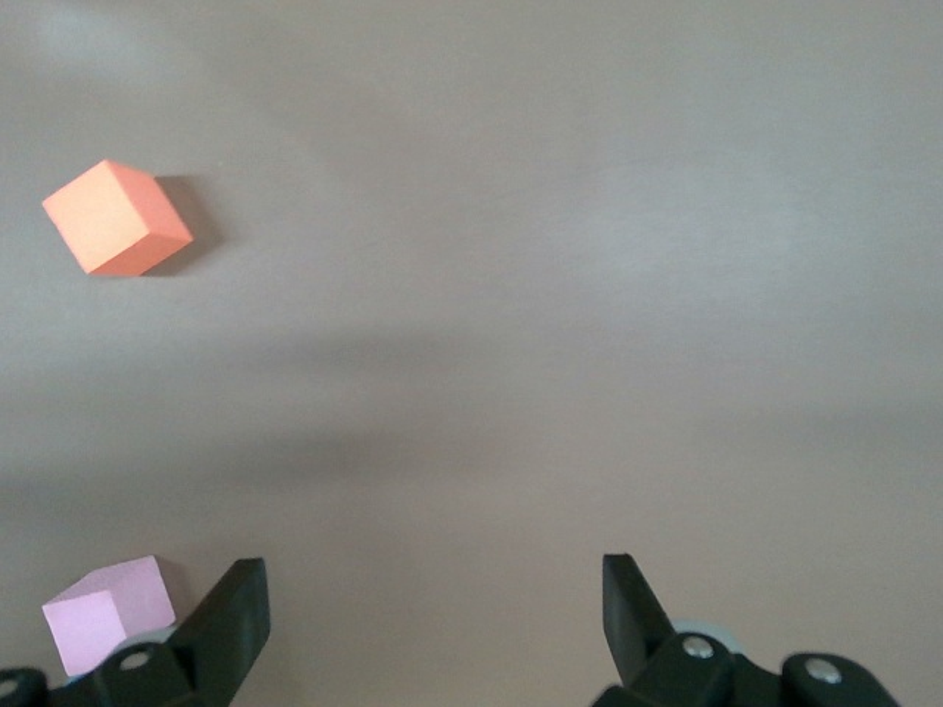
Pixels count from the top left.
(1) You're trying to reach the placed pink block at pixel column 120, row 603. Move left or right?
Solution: left
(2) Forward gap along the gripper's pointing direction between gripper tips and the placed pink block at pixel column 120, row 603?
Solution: about 10.6 inches
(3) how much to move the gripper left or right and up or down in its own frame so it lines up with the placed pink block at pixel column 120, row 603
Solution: left: 10.6 inches, down: 6.7 inches
